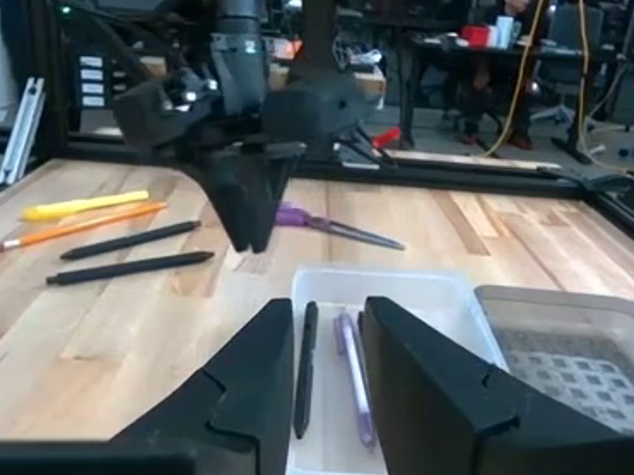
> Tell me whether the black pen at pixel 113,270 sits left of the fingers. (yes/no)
yes
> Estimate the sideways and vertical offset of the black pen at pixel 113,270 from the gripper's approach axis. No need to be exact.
left 6 inches, down 5 inches
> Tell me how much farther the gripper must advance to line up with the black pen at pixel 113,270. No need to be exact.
about 13 inches
